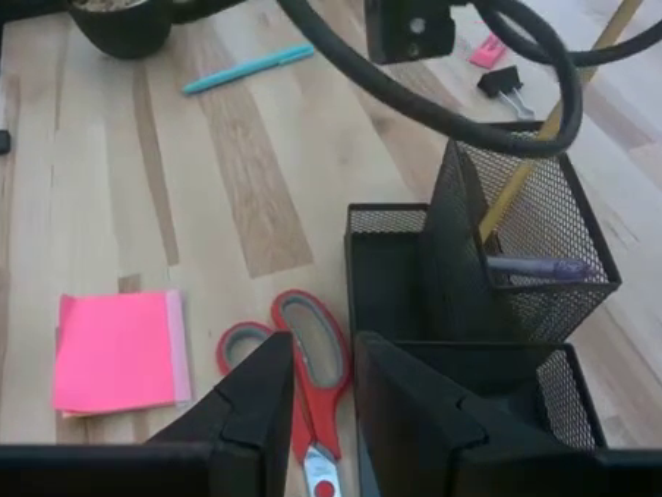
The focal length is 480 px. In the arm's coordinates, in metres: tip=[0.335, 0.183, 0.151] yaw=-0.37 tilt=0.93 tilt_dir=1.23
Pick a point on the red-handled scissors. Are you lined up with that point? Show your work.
Red-handled scissors: at (315, 442)
Where the gripper would land if lowered vertically: (314, 474)
Offset right in the image ≈ 0.001 m
Offset up in the image ≈ 0.017 m
Image right, in the arm's axes = (cos(yaw), sin(yaw)) = (cos(-0.37), sin(-0.37)) = (0.932, -0.362)
Image up, in the arm's axes = (-sin(yaw), cos(yaw)) = (0.362, 0.932)
Move = offset right × image right + offset up × image up = 0.001 × (0.932, -0.362) + 0.017 × (0.362, 0.932) = (0.007, 0.015) m
Goal = tip + move = (0.335, 0.183) + (0.007, 0.015) = (0.342, 0.198) m
Length of the move = √(0.007² + 0.015²) = 0.017 m
Lined up (within 0.02 m)? 0.017 < 0.02, so yes
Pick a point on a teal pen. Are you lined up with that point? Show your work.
Teal pen: at (299, 52)
Where the gripper would land if lowered vertically: (314, 474)
Offset right in the image ≈ -0.002 m
Offset up in the image ≈ 0.376 m
Image right, in the arm's axes = (cos(yaw), sin(yaw)) = (cos(-0.37), sin(-0.37)) = (0.932, -0.362)
Image up, in the arm's axes = (-sin(yaw), cos(yaw)) = (0.362, 0.932)
Move = offset right × image right + offset up × image up = -0.002 × (0.932, -0.362) + 0.376 × (0.362, 0.932) = (0.134, 0.351) m
Goal = tip + move = (0.335, 0.183) + (0.134, 0.351) = (0.469, 0.534) m
Length of the move = √(0.134² + 0.351²) = 0.376 m
Lined up (within 0.02 m)? 0.376 ≥ 0.02, so no
